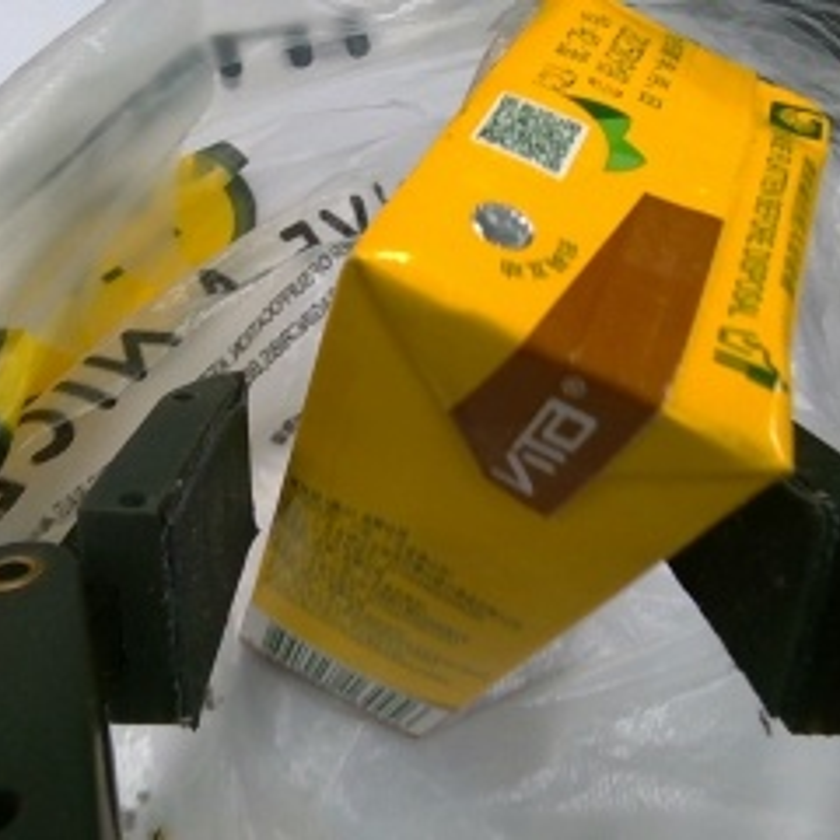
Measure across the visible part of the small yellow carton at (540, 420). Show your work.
True size ≈ 11.7 cm
Endpoints: (390, 722), (722, 59)
Apparent size = sqrt((722 - 390)^2 + (722 - 59)^2) = 741 px
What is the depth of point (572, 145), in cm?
7.6
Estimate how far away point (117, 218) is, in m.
0.166
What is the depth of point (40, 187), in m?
0.156
